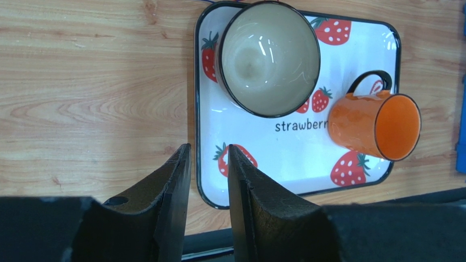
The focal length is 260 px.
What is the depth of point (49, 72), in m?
0.280
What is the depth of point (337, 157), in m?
0.422
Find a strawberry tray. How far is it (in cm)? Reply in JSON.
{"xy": [286, 145], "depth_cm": 38.7}
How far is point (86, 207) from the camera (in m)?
0.033
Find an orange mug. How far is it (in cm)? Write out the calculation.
Location: (375, 120)
Opposite edges: (353, 150), (402, 94)
Size in the image = √((402 - 353)² + (150 - 94)²) = 74 px
True size ≈ 9.6 cm
Depth = focal length × true size / size in the image = 260 × 9.6 / 74 = 33.7 cm
